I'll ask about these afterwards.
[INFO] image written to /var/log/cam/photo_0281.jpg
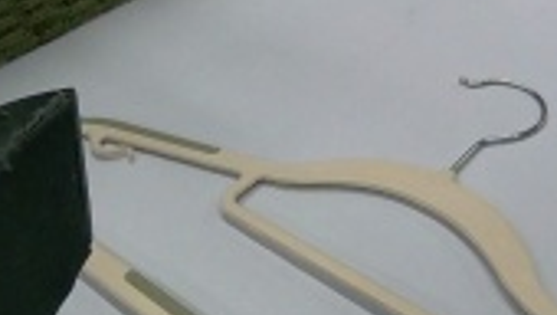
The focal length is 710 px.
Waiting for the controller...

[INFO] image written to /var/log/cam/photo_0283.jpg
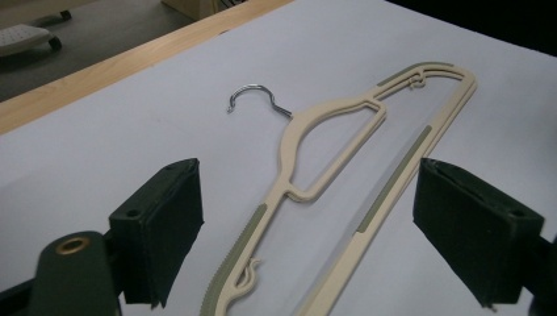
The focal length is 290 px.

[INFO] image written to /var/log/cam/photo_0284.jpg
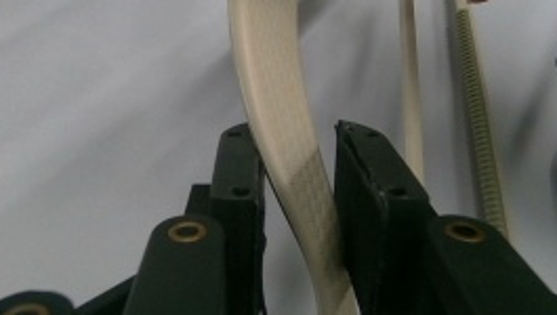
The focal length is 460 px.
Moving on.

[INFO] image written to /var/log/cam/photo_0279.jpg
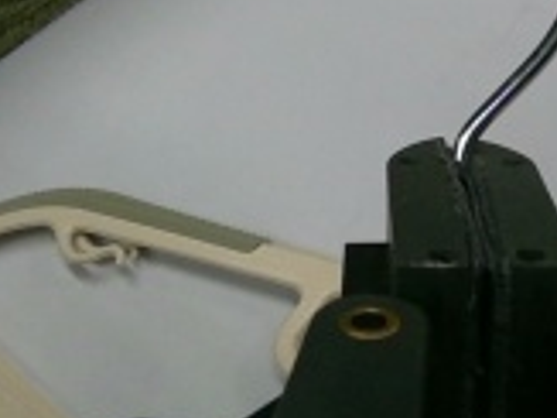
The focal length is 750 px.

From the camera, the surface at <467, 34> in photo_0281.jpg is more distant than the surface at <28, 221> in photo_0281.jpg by 12.7in.
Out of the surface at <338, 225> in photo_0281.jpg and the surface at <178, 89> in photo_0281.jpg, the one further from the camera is the surface at <178, 89> in photo_0281.jpg.
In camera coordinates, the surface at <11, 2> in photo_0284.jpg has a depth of 5.3in.
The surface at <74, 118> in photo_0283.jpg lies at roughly 12.2in from the camera.
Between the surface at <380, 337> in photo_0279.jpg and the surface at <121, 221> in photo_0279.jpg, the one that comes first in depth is the surface at <380, 337> in photo_0279.jpg.
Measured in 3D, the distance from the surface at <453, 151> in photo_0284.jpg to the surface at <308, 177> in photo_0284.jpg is 4.1in.
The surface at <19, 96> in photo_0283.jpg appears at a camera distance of 14.2in.
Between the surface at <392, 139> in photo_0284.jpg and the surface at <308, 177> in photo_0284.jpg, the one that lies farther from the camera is the surface at <392, 139> in photo_0284.jpg.
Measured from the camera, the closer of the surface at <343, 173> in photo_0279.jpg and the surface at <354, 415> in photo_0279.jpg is the surface at <354, 415> in photo_0279.jpg.
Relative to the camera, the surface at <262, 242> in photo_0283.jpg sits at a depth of 8.8in.
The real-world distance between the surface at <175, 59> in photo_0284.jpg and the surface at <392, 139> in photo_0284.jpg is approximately 3.2in.
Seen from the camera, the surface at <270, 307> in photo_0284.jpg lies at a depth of 4.9in.
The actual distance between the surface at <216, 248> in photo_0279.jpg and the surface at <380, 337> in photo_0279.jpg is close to 6.7in.
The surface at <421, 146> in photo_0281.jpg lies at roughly 13.4in from the camera.
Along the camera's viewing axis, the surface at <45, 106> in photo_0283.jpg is 13.9in out.
